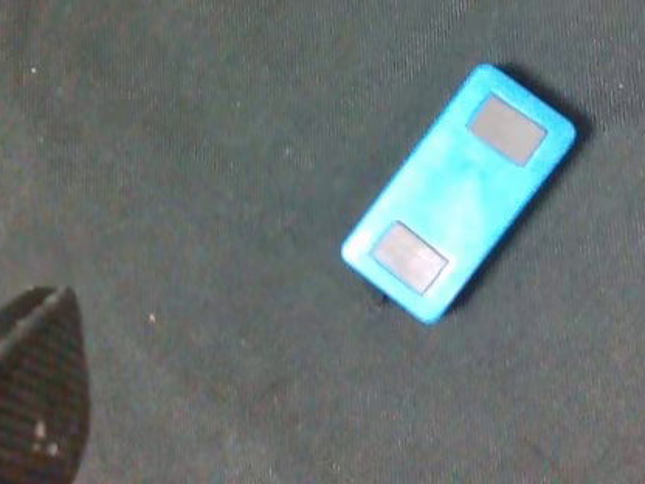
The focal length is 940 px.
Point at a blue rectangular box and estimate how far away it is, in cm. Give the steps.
Position in the image: (461, 190)
Endpoints: (381, 294), (535, 93)
Apparent span = √((535 - 381)² + (294 - 93)²) = 253 px
Actual span ≈ 11.2 cm
Depth = focal length · actual span / apparent span = 940 · 11.2 / 253 = 41.6 cm
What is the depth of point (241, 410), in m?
0.448
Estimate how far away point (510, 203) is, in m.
0.410
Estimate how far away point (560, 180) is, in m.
0.432
